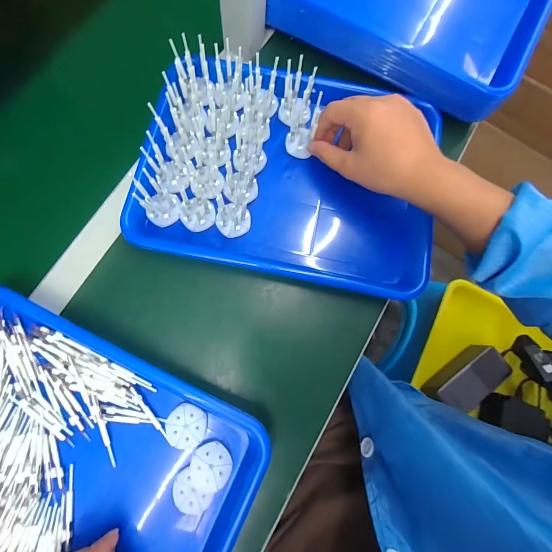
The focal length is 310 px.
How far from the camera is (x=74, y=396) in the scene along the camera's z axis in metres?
0.30

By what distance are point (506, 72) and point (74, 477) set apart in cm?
61.4

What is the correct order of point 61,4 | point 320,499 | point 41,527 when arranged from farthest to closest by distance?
point 61,4, point 320,499, point 41,527

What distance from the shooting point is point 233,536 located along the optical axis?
0.927 ft

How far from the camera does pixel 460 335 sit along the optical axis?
0.62 meters

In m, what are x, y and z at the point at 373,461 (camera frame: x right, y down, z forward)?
(0.100, 0.192, 0.348)

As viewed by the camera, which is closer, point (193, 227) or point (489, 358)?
point (193, 227)

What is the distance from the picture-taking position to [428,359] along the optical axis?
2.184 ft

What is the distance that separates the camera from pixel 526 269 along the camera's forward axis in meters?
0.27

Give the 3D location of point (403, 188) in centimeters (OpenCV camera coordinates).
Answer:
(12.0, -8.5, 29.7)

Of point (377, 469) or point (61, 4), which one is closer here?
point (377, 469)

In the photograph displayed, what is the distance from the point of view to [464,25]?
43.0cm

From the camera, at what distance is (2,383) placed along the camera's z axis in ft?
0.97

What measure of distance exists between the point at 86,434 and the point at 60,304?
5.20 inches

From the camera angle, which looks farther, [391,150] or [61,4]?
[61,4]

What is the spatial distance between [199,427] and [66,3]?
2.362 feet

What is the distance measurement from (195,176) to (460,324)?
0.56 meters

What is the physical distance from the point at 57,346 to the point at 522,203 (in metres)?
0.44

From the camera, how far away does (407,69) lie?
1.201 ft

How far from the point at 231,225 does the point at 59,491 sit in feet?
0.97

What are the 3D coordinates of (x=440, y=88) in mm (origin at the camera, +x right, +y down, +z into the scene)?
(192, -222, 361)

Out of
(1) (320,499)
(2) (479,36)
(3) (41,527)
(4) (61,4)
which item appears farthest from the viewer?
(4) (61,4)

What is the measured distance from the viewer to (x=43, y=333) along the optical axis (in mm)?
307
